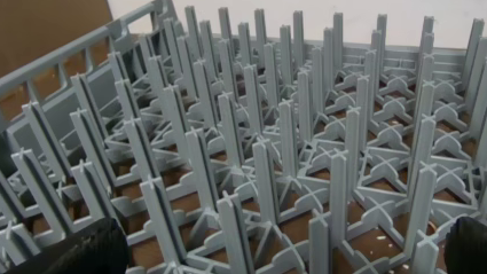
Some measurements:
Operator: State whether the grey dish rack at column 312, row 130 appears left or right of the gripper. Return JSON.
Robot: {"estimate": "right"}
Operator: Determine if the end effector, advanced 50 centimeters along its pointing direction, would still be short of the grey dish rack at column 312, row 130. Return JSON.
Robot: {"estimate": false}
